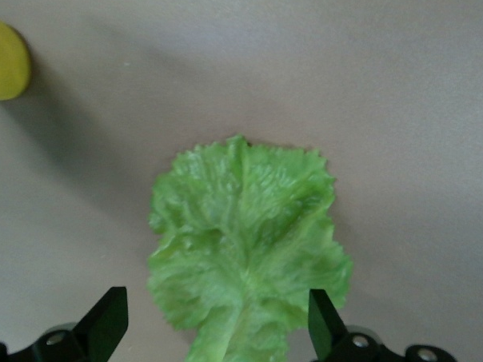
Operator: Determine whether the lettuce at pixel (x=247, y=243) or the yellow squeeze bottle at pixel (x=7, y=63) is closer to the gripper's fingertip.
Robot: The lettuce.
